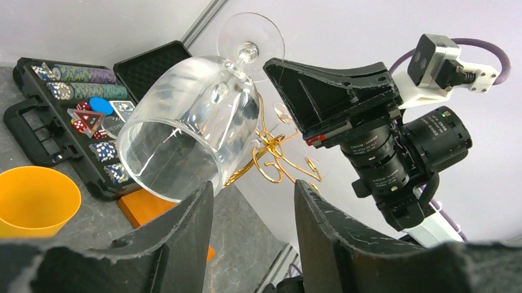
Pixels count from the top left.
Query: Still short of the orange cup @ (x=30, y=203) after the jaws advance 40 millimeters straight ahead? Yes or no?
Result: Yes
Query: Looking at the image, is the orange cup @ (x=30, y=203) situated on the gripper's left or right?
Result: Left
